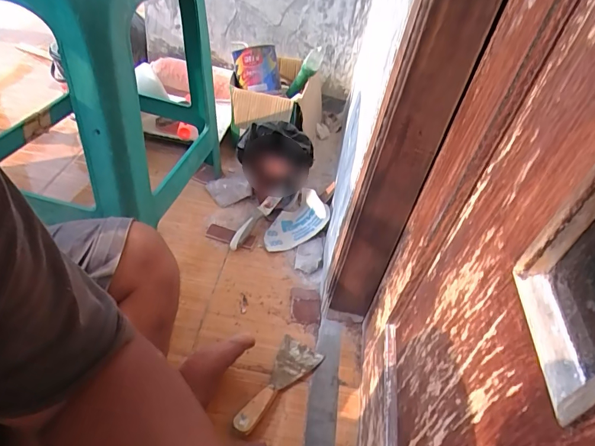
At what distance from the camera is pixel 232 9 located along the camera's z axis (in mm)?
1051

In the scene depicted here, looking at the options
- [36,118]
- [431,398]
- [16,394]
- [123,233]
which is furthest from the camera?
[36,118]

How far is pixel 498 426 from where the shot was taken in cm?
24.9

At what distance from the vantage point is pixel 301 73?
0.968m

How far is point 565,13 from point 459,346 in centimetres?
25.0

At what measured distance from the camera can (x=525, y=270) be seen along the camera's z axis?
25.0 centimetres

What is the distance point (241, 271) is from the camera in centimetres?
74.2

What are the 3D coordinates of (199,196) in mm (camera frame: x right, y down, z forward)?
(-209, -56, 879)

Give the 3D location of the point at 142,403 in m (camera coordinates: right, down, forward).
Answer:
(-0.099, 0.116, 0.265)

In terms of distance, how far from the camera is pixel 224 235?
808 mm

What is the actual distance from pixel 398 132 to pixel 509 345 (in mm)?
272

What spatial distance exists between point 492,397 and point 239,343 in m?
0.350

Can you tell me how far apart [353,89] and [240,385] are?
2.747 ft

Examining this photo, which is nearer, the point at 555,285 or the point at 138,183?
the point at 555,285

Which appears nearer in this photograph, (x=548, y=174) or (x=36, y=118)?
(x=548, y=174)

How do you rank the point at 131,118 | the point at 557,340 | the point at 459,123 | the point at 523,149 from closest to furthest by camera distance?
the point at 557,340 < the point at 523,149 < the point at 459,123 < the point at 131,118

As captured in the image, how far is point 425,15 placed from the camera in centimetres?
38.0

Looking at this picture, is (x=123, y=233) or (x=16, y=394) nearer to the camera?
(x=16, y=394)

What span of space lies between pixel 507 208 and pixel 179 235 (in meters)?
0.624

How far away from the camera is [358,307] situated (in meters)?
0.664

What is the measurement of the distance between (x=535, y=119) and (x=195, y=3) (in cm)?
58.0

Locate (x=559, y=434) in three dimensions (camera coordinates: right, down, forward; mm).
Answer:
(123, 100, 194)

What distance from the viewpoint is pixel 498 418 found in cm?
25.0
